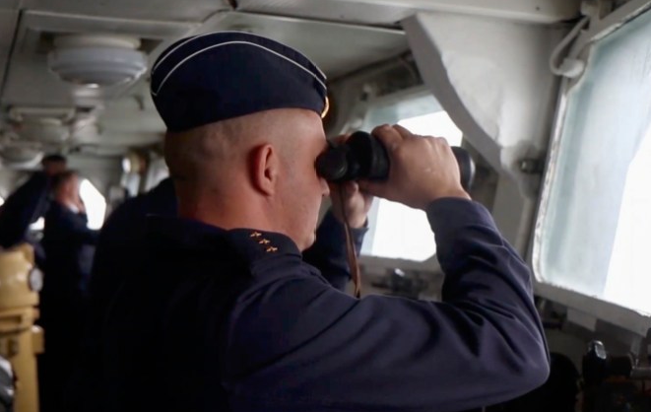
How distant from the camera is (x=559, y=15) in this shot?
5.67ft

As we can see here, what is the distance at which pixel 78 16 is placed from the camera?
6.96ft

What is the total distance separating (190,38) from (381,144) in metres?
0.30

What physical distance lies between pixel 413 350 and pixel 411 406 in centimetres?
6

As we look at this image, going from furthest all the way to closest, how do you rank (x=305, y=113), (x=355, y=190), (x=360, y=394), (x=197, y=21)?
1. (x=197, y=21)
2. (x=355, y=190)
3. (x=305, y=113)
4. (x=360, y=394)

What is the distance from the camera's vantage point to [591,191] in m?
1.69

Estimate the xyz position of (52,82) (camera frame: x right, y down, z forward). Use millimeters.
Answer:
(-1193, -540, 3229)

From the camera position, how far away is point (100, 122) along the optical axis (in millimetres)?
4760

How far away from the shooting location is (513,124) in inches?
70.3

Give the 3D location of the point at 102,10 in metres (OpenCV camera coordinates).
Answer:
(-0.62, -0.55, 2.07)

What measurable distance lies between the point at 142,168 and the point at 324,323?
605 centimetres

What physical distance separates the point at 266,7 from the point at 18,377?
81.2 inches

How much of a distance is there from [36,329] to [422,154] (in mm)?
2743

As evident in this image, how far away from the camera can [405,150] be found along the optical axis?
1012mm

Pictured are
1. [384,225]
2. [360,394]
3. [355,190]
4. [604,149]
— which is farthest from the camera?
[384,225]

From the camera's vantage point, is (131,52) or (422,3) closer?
(422,3)

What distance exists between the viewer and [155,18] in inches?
85.0

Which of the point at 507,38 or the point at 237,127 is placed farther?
the point at 507,38

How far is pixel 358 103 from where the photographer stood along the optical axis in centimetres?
294

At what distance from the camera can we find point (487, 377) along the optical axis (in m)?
0.84

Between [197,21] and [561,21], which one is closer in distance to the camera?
[561,21]

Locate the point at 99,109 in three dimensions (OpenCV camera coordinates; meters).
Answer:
(-1.26, -0.54, 4.12)

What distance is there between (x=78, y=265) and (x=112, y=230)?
7.01 feet
